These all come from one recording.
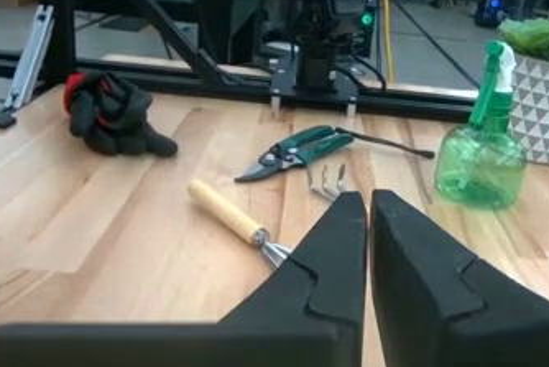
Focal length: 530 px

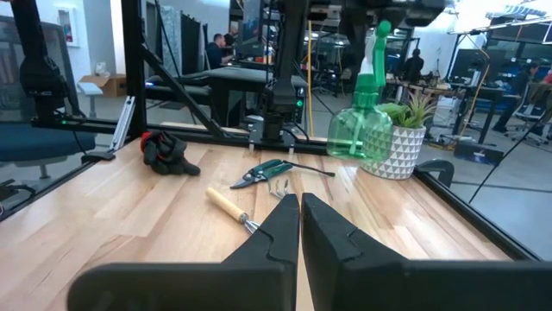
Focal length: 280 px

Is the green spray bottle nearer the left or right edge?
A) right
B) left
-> A)
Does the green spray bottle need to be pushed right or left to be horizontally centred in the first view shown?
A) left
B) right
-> A)
